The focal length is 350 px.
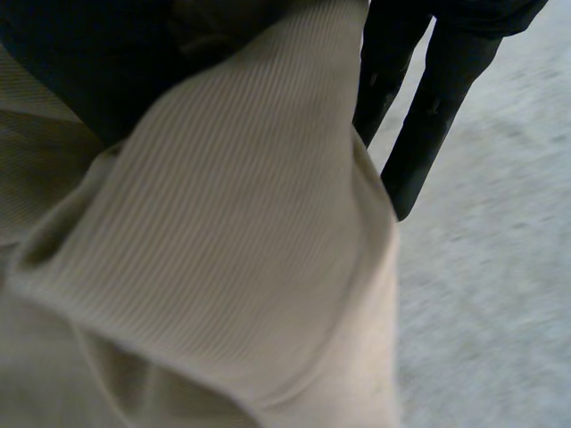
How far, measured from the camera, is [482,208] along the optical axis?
1.750 ft

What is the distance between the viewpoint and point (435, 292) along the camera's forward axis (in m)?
0.517

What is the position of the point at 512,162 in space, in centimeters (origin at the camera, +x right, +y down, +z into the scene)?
(35.8, -7.5, 54.2)

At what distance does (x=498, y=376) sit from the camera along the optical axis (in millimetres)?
485

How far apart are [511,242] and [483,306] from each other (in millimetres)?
105

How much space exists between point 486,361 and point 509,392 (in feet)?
0.155

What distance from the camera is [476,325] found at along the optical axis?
0.501 m

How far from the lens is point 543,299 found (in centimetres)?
49.7

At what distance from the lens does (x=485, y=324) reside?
0.500 m

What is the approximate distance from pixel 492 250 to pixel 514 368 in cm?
16.6

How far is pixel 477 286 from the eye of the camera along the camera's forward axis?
51.2cm

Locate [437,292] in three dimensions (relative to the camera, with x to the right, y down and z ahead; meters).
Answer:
(0.229, 0.120, 0.517)

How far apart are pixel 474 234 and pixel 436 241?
56mm

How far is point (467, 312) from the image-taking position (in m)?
0.506

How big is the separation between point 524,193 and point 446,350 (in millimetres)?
264

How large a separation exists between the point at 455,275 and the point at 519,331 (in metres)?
0.112

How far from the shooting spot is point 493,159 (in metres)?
0.547

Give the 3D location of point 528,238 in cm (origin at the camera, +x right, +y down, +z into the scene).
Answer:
(36.5, 4.1, 51.7)
